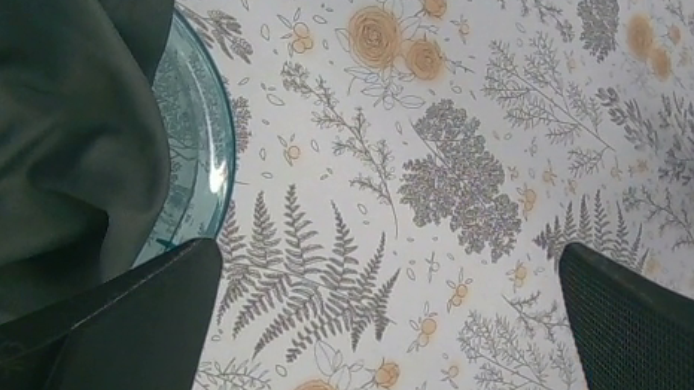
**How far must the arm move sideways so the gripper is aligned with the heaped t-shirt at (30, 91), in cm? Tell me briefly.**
For the heaped t-shirt at (30, 91): 13.3cm to the left.

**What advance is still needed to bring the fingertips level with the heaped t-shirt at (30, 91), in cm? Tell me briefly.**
I'd say 8.2cm.

